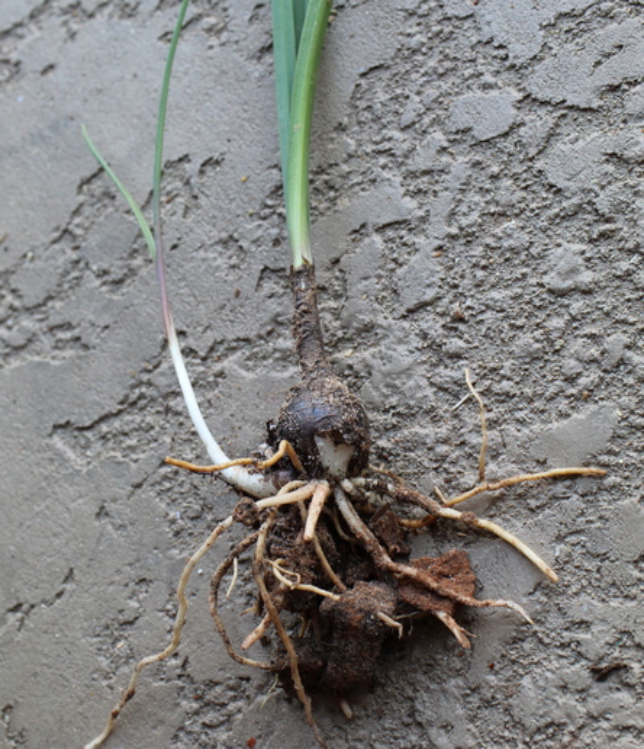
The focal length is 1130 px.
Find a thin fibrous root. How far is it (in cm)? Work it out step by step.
Position in the image: (406, 568)
Edge pixels: (335, 502), (533, 623)
Span in the image = sqrt((533 - 335)^2 + (623 - 502)^2) = 232 px
Real span ≈ 5.7 cm
Distance = focal length * real span / span in the image = 1130 * 5.7 / 232 = 27.8 cm
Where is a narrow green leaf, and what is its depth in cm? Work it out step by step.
Position in the image: (124, 193)
Edge pixels: (81, 125), (155, 257)
Span in the image = sqrt((155 - 81)^2 + (257 - 125)^2) = 151 px
Real span ≈ 4.3 cm
Distance = focal length * real span / span in the image = 1130 * 4.3 / 151 = 32.2 cm
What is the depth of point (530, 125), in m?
0.310
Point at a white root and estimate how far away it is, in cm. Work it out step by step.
Position in the image: (316, 508)
Edge pixels: (305, 540), (324, 481)
Span in the image = sqrt((324 - 305)^2 + (540 - 481)^2) = 62 px
Real span ≈ 1.5 cm
Distance = focal length * real span / span in the image = 1130 * 1.5 / 62 = 27.3 cm
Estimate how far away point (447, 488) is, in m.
0.294
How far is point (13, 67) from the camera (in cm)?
38.7
